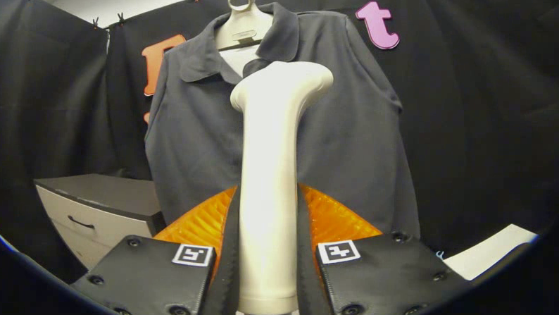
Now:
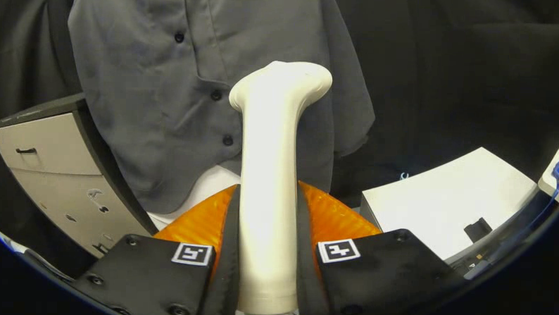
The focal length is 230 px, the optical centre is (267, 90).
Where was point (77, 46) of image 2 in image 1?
[155, 177]
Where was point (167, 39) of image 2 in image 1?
hidden
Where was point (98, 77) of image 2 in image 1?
[179, 208]
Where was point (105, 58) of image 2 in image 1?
[187, 194]
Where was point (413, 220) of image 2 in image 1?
hidden
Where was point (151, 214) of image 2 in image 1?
hidden
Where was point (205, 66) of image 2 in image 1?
hidden
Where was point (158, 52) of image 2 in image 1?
hidden
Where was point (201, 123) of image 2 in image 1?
hidden
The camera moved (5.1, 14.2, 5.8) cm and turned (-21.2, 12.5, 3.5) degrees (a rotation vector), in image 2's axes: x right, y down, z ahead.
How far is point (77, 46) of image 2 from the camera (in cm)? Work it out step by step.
Same point in image 1: (155, 177)
Lens distortion: too large to triangulate
Estimated depth ~ 27.4 cm
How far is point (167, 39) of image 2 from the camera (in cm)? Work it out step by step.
Same point in image 1: hidden, so can't triangulate
Estimated depth ~ 30.2 cm
